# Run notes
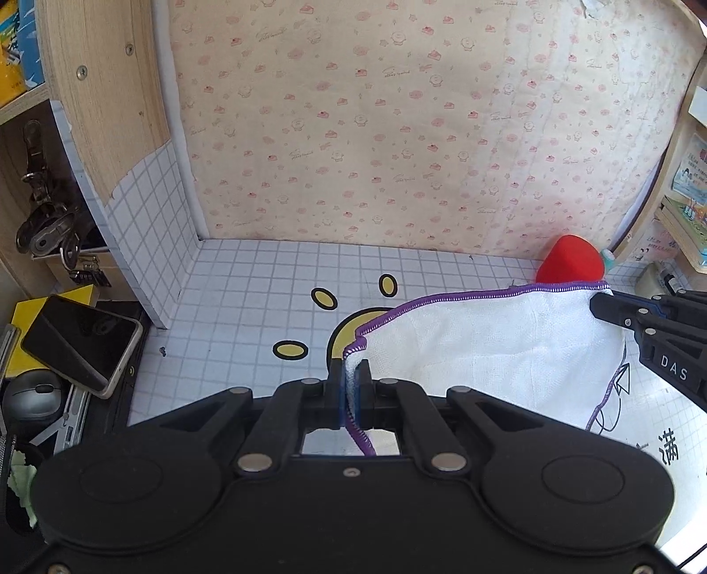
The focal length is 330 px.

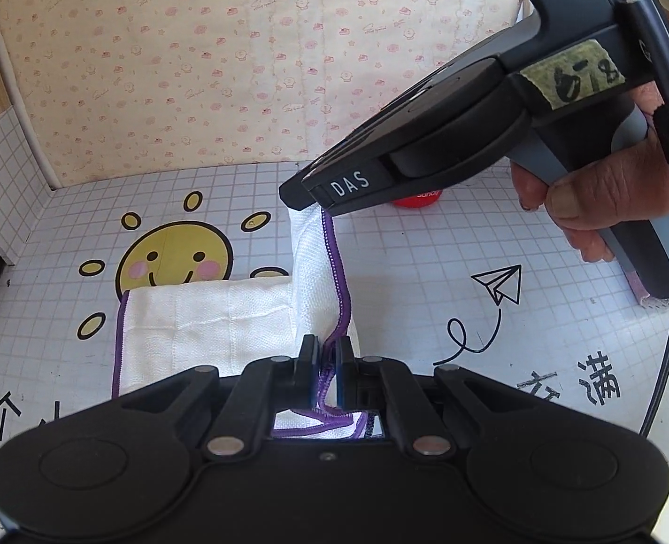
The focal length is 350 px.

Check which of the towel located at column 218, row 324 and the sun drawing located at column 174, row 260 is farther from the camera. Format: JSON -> {"value": "sun drawing"}
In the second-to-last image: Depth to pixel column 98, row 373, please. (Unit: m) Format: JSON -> {"value_m": 0.201}
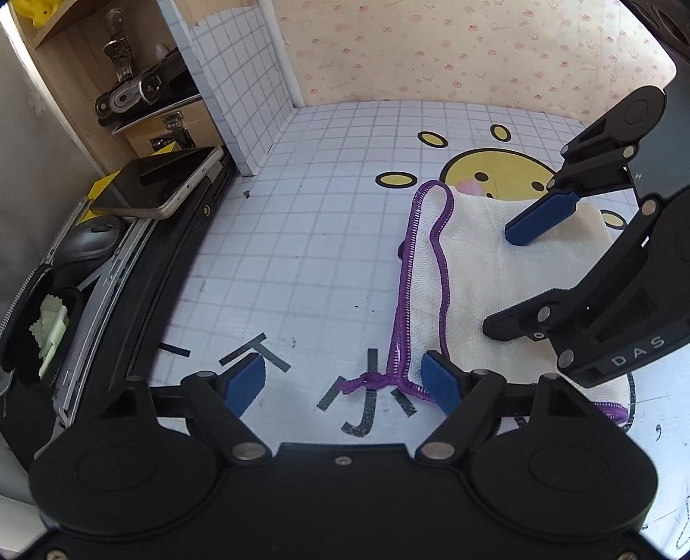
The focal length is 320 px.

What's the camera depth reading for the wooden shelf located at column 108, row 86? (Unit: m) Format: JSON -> {"value_m": 0.262}
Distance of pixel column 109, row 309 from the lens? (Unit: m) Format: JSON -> {"value_m": 0.179}
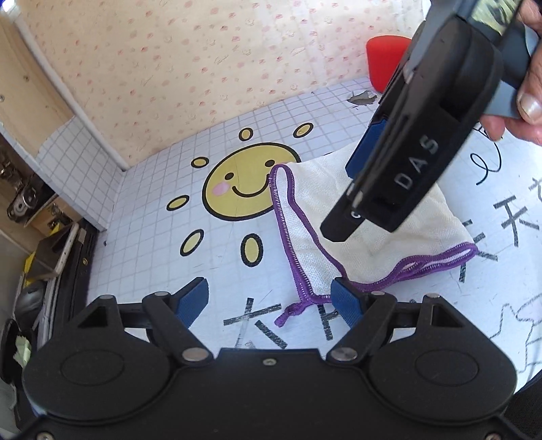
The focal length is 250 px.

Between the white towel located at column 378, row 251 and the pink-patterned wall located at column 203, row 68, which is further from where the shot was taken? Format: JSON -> {"value": "pink-patterned wall"}
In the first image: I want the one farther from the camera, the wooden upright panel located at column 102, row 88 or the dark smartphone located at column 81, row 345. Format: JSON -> {"value": "dark smartphone"}
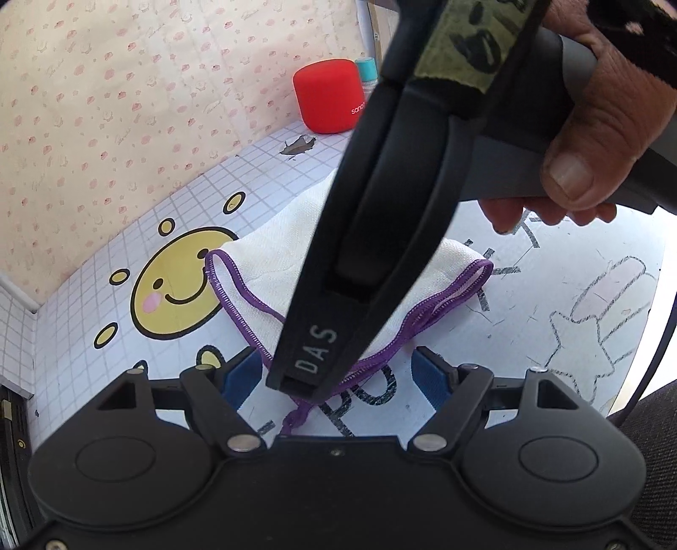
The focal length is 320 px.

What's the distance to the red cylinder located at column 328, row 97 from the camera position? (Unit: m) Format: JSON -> {"value_m": 0.300}
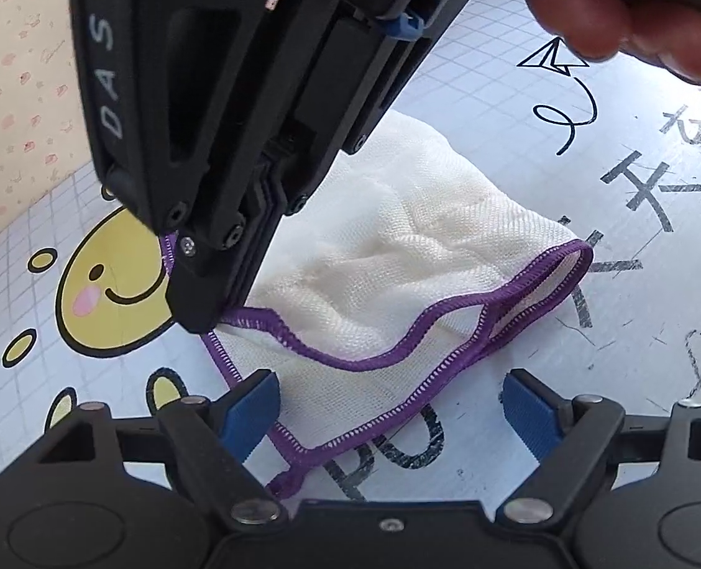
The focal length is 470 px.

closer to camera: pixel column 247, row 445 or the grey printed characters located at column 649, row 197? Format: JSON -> {"value": "pixel column 247, row 445"}
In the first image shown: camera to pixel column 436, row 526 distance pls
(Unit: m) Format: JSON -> {"value_m": 0.042}
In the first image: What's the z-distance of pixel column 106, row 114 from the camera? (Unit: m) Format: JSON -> {"value_m": 0.164}
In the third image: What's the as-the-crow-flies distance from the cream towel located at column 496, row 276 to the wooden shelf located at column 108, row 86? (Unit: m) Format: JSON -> {"value_m": 0.460}
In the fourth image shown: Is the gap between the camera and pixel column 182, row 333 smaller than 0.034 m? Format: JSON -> {"value": false}
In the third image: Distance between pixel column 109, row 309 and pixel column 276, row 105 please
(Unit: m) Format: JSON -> {"value_m": 0.264}
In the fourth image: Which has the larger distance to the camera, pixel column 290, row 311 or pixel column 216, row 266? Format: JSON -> {"value": "pixel column 216, row 266"}
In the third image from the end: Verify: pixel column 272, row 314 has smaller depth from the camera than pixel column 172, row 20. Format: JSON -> {"value": true}
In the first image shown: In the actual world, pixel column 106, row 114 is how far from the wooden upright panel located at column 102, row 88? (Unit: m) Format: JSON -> {"value_m": 0.021}
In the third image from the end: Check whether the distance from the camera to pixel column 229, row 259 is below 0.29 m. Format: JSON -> {"value": true}
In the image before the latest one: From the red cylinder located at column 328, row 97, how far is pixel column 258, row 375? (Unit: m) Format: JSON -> {"value_m": 0.291}
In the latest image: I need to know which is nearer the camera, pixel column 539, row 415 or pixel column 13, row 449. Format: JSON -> {"value": "pixel column 539, row 415"}
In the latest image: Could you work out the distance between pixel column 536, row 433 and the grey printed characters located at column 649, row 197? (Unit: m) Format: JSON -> {"value_m": 0.151}
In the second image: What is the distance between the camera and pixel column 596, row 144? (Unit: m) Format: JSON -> {"value_m": 0.085}
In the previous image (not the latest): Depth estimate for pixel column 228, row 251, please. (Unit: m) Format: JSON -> {"value_m": 0.215}
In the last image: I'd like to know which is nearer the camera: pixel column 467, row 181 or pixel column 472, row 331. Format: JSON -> {"value": "pixel column 472, row 331"}
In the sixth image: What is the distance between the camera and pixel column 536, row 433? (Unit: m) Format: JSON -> {"value_m": 0.111}
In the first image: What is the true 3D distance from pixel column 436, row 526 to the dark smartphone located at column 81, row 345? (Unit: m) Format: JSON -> {"value_m": 0.308}
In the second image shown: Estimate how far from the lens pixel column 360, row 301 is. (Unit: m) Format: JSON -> {"value_m": 0.287}
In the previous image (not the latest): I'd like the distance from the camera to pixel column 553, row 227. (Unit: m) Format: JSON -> {"value_m": 0.201}
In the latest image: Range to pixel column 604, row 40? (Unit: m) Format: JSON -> {"value_m": 0.058}
